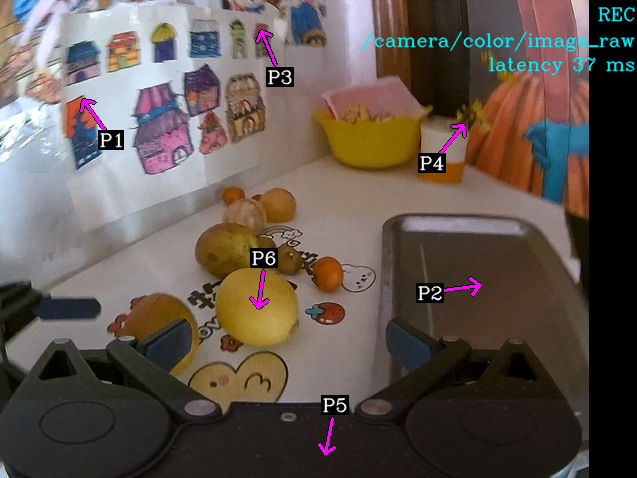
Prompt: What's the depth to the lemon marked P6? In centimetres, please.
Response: 19.3

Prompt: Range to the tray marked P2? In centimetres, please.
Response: 24.6

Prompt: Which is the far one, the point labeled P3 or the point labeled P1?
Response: point labeled P3

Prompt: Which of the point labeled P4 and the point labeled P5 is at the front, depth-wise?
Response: point labeled P5

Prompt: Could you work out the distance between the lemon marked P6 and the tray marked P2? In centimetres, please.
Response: 20.7

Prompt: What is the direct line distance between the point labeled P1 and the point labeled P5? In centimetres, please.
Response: 37.3

